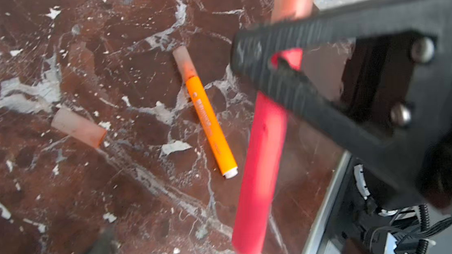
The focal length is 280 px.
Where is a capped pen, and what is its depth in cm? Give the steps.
Pixel: (209, 125)
Endpoints: (178, 47), (232, 176)
Size in the image = √((232 - 178)² + (176 - 47)²) = 140 px
Actual size ≈ 13.5 cm
Distance = focal length × actual size / size in the image = 280 × 13.5 / 140 = 27.0 cm
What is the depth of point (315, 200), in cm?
30.2
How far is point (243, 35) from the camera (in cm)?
10.3
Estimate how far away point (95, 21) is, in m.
0.268
